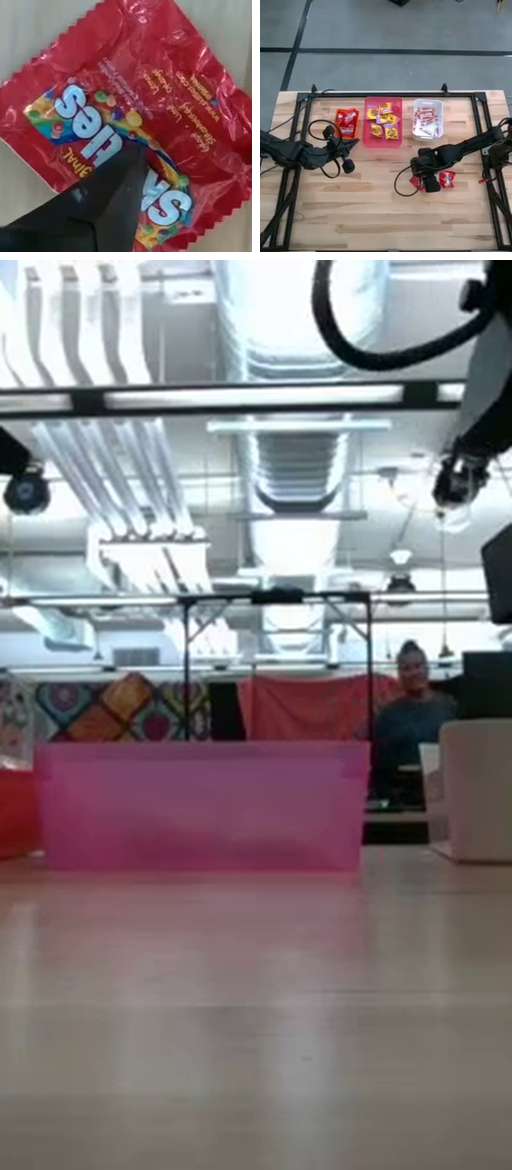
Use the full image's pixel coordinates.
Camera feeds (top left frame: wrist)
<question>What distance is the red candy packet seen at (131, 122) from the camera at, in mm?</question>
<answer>about 98 millimetres</answer>
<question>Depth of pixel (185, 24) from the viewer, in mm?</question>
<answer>about 93 millimetres</answer>
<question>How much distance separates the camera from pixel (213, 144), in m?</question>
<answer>about 0.096 metres</answer>
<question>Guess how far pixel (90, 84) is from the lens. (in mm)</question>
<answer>about 98 millimetres</answer>
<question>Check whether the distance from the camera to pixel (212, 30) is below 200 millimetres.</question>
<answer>yes</answer>
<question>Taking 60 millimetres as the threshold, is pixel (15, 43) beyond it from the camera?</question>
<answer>yes</answer>
